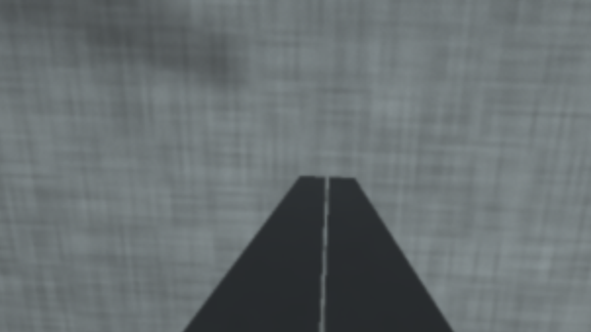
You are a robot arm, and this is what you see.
(1) Please give distance of the spot at (427,194) from the spot at (55,41). I need it in metres. Answer in JSON.
Solution: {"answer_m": 0.155}
(2) Give the depth of the spot at (237,100) relative to the camera. I need it in metres. Answer in JSON.
Solution: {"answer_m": 0.214}
(3) How much distance separates the camera from the spot at (69,157) in metres? Answer in JSON.
Solution: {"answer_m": 0.229}
(4) What distance is the spot at (55,41) from the camera at in metres? Answer in JSON.
Solution: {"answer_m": 0.213}
(5) How far into the scene is the spot at (345,96), counting from the camera in metres? Answer in JSON.
Solution: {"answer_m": 0.209}
